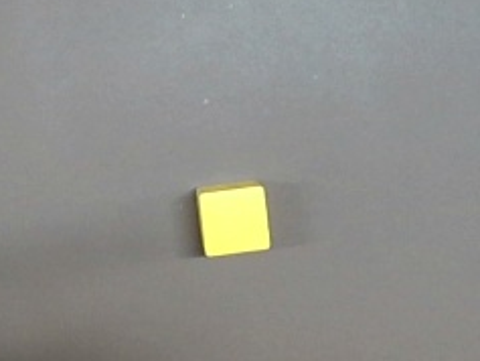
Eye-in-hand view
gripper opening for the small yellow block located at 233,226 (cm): 5.0
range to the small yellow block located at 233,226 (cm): 61.4
